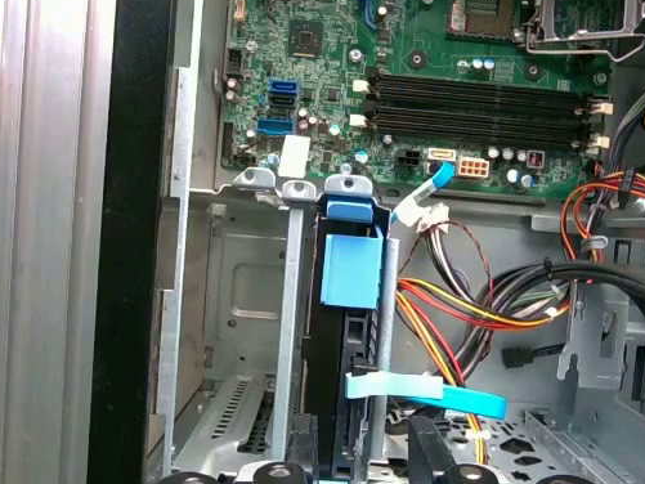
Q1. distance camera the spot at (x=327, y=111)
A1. 321 mm.

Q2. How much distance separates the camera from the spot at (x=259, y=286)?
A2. 341 mm.

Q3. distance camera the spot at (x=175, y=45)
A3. 171 mm.

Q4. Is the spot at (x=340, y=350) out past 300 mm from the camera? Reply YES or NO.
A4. NO.

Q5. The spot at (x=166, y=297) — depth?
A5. 176 mm.

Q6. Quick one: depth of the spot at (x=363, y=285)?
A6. 186 mm.

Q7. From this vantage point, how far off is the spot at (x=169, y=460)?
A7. 180 mm.

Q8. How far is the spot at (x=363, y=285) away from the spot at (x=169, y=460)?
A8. 93 mm.

